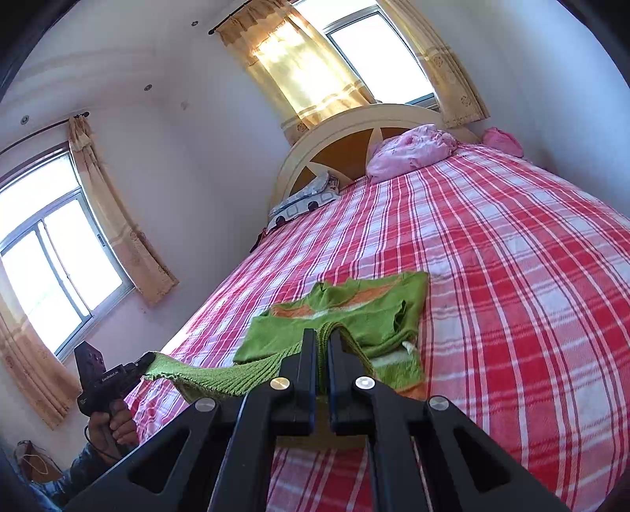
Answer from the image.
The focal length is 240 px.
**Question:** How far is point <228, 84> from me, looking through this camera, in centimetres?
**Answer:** 159.3 cm, roughly.

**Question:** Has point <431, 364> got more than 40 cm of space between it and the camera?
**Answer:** No.

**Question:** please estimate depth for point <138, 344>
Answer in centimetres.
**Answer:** 134.4 cm from the camera.

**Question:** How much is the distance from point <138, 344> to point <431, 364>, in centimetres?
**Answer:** I get 183.8 cm.

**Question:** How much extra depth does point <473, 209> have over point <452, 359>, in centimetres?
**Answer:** 26.4 cm, approximately.

